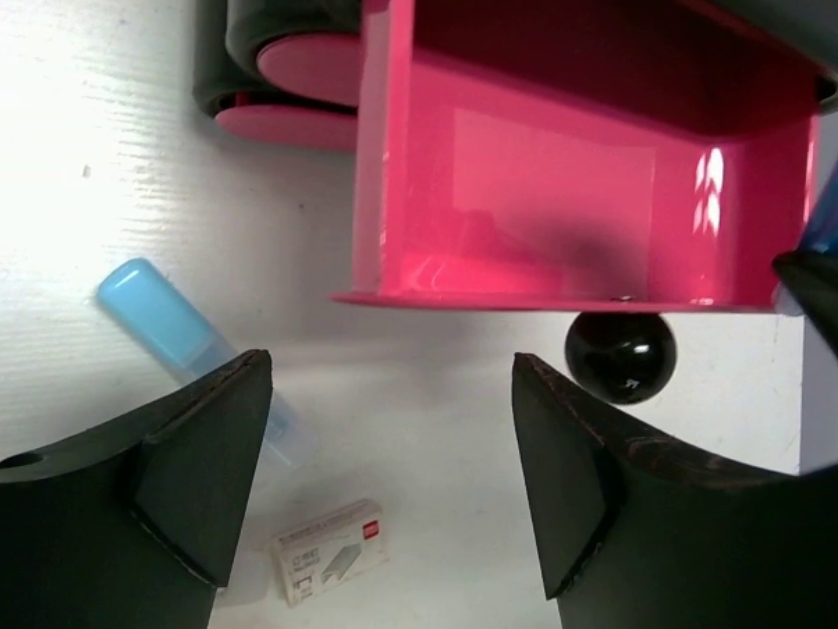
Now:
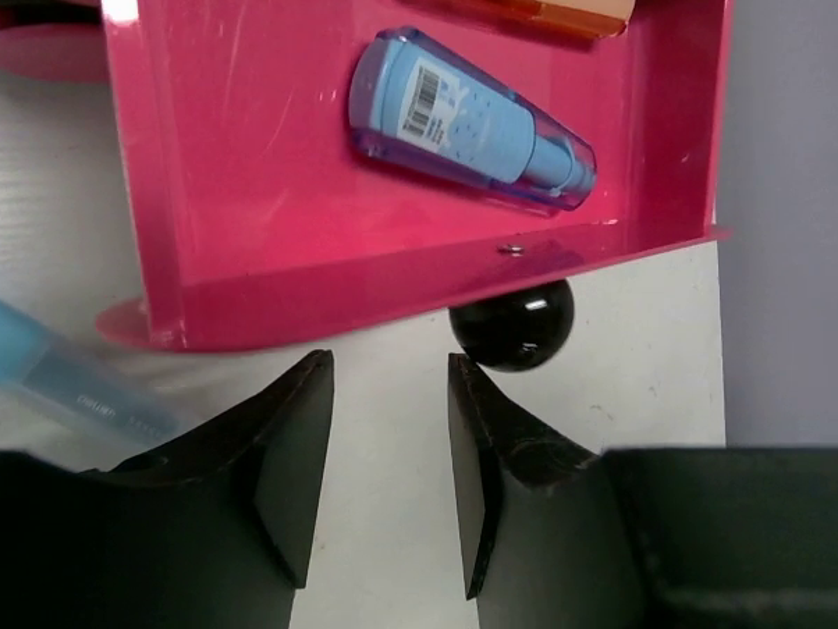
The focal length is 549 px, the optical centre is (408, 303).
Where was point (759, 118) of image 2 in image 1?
out of view
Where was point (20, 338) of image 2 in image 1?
[194, 330]
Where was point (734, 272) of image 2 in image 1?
[820, 375]
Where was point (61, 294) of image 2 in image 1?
[224, 301]
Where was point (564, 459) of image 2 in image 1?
on the gripper
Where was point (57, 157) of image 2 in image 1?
[240, 195]
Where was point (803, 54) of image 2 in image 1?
out of view
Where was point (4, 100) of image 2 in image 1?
[213, 150]
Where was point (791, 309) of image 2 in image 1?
out of view
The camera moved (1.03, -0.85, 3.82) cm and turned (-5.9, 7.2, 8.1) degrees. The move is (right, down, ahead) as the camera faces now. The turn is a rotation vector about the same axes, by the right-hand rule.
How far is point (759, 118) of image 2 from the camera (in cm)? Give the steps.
Same point in image 1: out of view, so can't triangulate
Depth by eye: about 53.0 cm
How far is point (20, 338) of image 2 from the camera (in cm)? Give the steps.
Same point in image 1: (194, 330)
Lens distortion: small
With the camera's turn undone = (194, 330) rotated by (5.9, -7.2, -8.1) degrees = (113, 310)
Disparity in x = 113 - 20 = 93 px
Pixels from centre = 113 - 408 = -295 px
Depth = (focal length * move right - pixels from centre * move ahead) / disparity = (549 * 1.03 - (-295) * 3.82) / 93 = (565.47 - (-1126.9)) / 93 = 1692.37 / 93 = 18.2 cm
